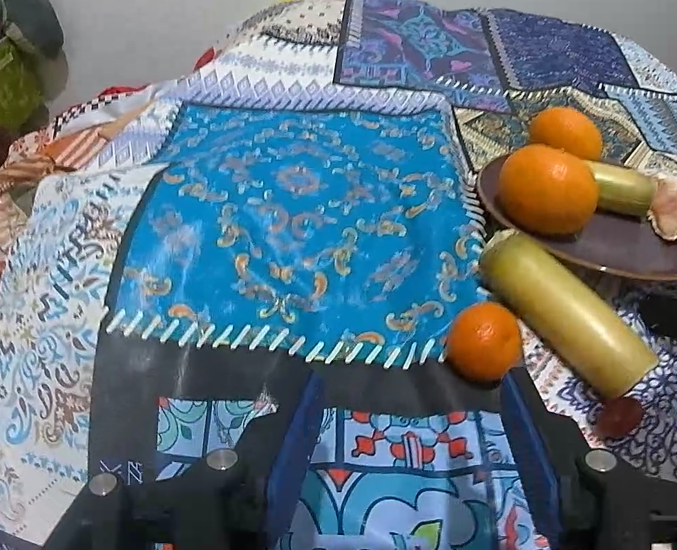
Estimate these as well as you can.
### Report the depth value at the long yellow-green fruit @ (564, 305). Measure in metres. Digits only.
0.192

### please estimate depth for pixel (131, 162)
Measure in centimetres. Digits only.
31.0

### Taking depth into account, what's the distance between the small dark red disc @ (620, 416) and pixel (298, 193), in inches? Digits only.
8.9

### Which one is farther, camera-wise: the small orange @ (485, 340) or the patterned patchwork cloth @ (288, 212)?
patterned patchwork cloth

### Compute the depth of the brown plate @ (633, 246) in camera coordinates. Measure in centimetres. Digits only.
24.7

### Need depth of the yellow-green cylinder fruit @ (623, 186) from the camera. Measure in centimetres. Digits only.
25.5

